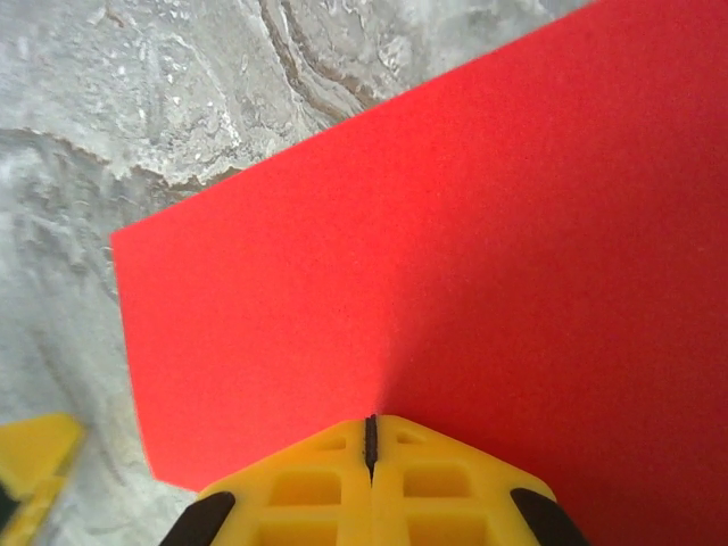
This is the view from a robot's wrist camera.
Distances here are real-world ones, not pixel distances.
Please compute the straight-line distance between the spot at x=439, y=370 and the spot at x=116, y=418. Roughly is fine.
About 18cm
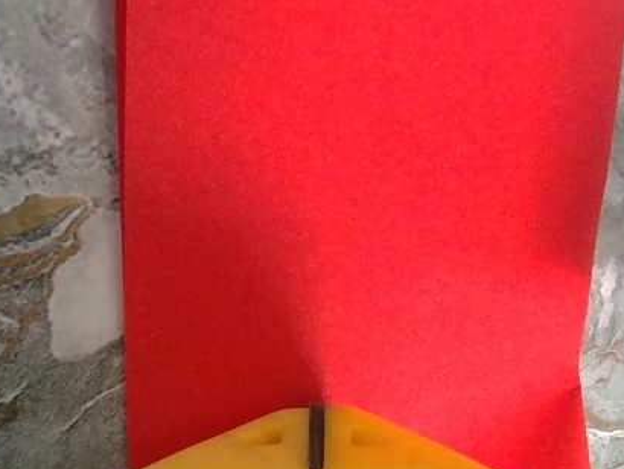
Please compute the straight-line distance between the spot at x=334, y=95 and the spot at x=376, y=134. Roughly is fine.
About 1cm
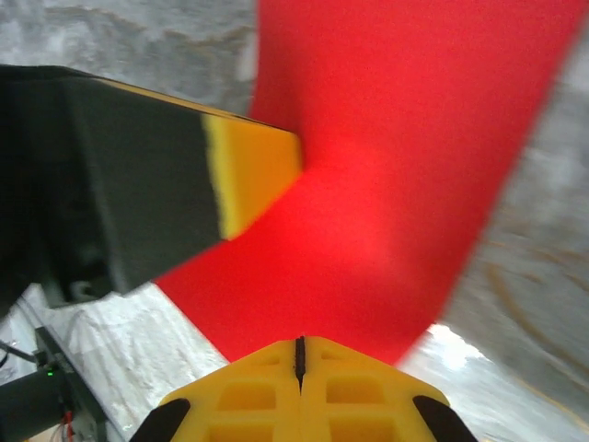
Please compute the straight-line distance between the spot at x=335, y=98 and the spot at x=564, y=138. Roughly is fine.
About 6cm
